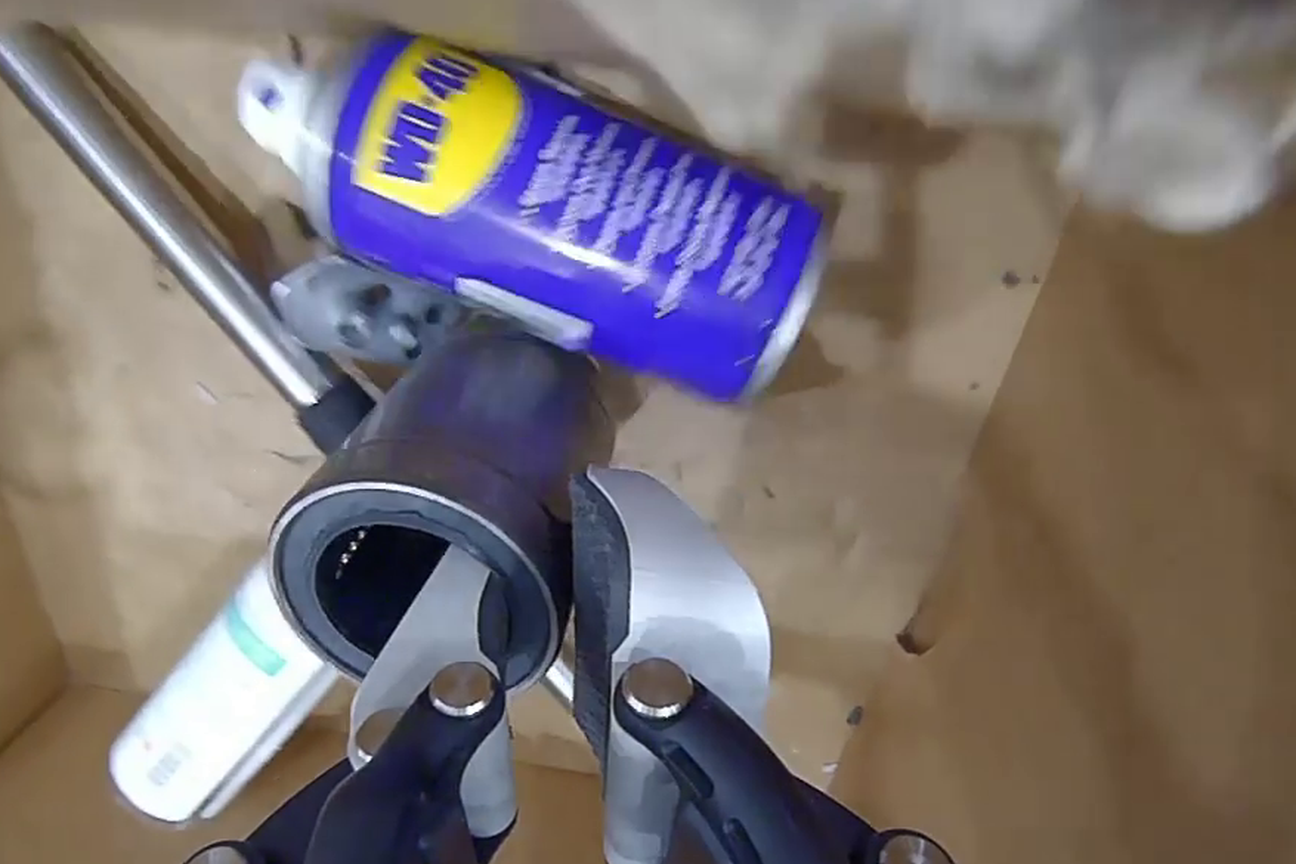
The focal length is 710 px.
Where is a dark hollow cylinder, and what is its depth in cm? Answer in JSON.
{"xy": [454, 480], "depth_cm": 10.5}
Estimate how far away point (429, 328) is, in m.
0.166
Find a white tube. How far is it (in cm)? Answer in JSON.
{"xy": [217, 700], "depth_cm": 18.4}
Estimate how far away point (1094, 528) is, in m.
0.138
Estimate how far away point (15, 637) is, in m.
0.236
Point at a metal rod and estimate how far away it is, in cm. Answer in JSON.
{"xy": [141, 197], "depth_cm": 16.0}
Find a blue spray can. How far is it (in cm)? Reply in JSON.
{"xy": [577, 216], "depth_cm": 12.4}
